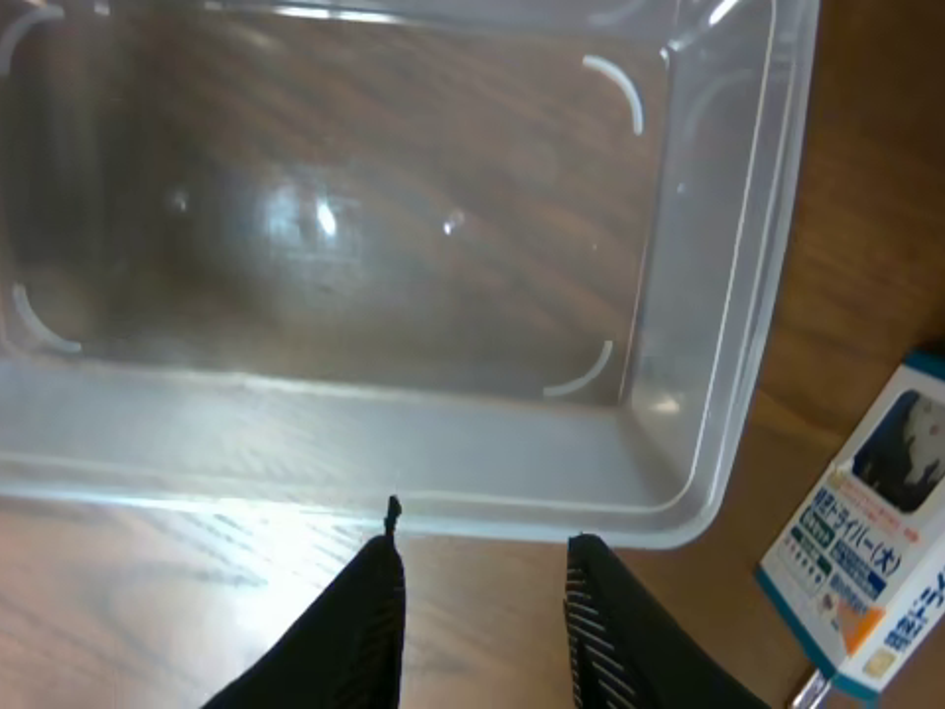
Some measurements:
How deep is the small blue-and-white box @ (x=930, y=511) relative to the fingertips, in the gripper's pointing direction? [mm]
120 mm or so.
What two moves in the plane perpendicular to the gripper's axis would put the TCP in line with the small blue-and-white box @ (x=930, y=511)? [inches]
Shift 6.6 in right and 3.2 in down.
